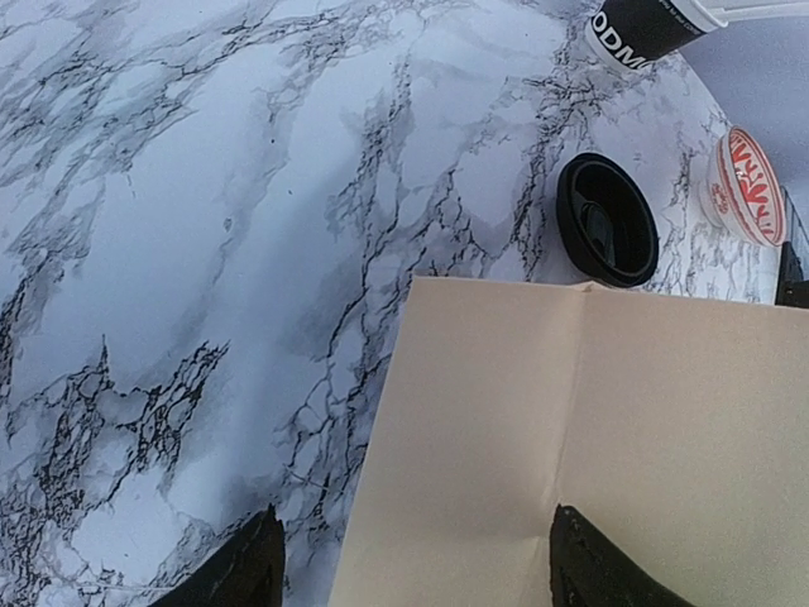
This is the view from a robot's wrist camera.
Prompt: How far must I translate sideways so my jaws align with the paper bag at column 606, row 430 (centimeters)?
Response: Right by 4.9 cm.

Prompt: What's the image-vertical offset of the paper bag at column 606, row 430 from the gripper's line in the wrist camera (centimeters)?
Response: Up by 1.8 cm.

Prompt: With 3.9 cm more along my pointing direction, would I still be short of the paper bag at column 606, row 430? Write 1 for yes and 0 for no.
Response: 0

